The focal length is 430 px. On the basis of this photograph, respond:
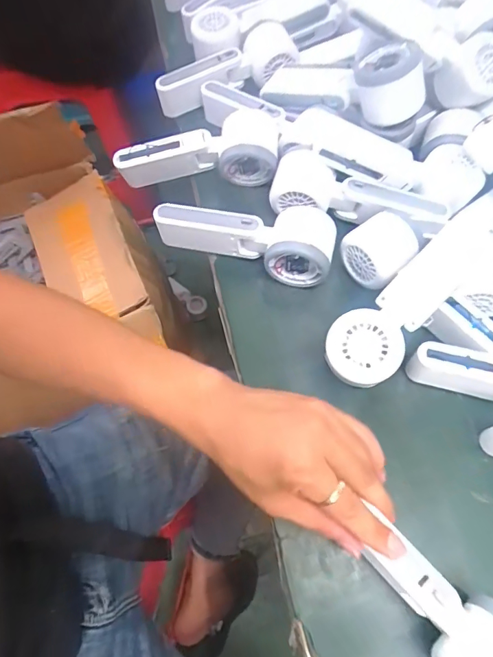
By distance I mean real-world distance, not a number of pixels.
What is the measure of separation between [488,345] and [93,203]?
0.597 metres

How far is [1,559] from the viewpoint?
0.366 metres

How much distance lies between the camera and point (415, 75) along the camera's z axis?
0.381 meters

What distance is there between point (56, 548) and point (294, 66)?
1.832 feet

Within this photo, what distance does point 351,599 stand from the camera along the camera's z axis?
12.09 inches

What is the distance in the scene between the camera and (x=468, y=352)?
1.132 feet

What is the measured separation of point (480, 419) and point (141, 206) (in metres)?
0.998

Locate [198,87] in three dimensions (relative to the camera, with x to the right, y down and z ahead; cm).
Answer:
(-5.2, -25.9, 46.1)

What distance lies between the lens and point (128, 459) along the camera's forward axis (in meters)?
0.480

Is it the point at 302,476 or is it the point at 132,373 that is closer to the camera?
the point at 302,476

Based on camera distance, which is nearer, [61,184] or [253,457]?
[253,457]

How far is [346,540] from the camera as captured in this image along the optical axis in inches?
11.25

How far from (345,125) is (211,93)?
15.2cm

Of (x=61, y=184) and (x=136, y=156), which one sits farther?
(x=61, y=184)

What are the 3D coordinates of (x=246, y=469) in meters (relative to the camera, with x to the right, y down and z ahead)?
(0.000, 0.093, 0.283)

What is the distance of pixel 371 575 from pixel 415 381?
0.516ft

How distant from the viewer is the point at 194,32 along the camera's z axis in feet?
1.592

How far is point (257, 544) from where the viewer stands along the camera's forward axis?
988 millimetres

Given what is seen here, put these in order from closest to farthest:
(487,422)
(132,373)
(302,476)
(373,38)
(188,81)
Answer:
(302,476), (132,373), (487,422), (373,38), (188,81)

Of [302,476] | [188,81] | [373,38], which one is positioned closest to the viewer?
[302,476]

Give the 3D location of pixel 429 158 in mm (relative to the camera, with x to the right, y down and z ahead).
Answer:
(177, -164, 414)

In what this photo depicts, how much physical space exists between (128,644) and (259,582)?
1.909ft

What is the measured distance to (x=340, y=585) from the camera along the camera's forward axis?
31.1cm
